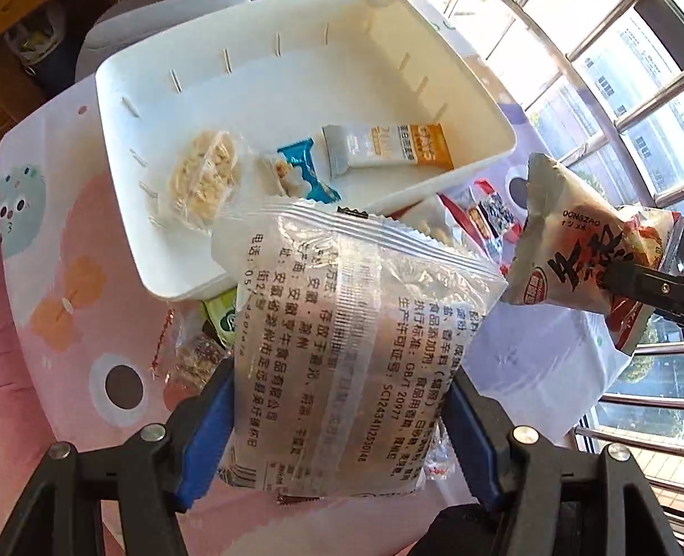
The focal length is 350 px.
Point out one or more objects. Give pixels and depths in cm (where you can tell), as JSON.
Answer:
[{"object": "clear printed packet", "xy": [353, 346]}, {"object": "white bin", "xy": [157, 256], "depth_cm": 23.5}, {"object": "orange-ended bar", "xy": [387, 146], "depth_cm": 31.3}, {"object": "rice cake", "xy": [204, 174], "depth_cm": 26.5}]

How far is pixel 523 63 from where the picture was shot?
426 millimetres

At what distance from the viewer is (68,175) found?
0.920ft

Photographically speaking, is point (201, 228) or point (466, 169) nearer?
point (466, 169)

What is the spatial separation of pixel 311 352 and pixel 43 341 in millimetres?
337

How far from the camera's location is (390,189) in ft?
1.053

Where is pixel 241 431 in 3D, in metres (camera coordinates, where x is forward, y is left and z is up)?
(0.101, 0.032, -0.050)

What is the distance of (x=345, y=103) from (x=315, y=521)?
1.377 feet

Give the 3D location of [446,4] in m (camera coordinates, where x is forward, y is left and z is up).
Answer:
(0.477, -0.198, 0.510)

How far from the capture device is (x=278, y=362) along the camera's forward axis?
9.6 cm

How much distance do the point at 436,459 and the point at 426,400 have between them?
23.8cm

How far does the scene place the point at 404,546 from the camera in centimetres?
27.1

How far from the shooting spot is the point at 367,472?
10.7 centimetres

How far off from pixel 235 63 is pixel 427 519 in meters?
0.522

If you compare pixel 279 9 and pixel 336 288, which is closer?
pixel 336 288

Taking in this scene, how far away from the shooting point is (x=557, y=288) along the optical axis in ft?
0.558

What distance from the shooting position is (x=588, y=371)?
33.2 cm

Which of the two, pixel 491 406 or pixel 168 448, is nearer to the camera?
pixel 168 448
